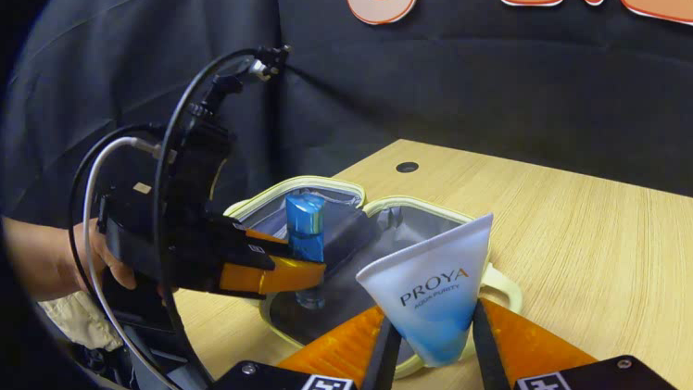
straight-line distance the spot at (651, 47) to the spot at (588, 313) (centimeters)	44
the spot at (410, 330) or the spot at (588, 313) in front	spot at (410, 330)
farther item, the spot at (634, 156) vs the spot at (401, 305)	spot at (634, 156)
